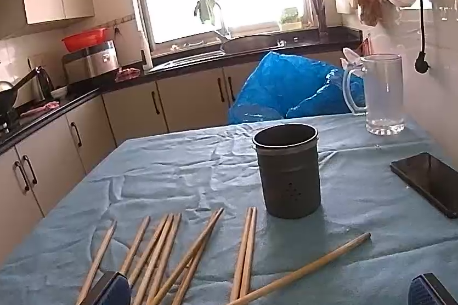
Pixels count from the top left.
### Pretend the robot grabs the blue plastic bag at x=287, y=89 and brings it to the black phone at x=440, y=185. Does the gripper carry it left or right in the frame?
Right.

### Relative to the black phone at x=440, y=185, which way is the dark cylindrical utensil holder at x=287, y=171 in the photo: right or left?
Left.

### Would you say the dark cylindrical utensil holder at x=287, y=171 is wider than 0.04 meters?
Yes.

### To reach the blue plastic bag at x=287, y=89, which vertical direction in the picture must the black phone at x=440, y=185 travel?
Up.

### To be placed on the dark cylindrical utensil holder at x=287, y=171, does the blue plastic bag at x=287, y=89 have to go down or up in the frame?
Down.

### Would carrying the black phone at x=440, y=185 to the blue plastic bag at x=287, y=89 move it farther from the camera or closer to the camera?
Farther.

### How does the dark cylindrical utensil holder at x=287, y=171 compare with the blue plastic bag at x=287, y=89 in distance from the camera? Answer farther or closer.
Closer.

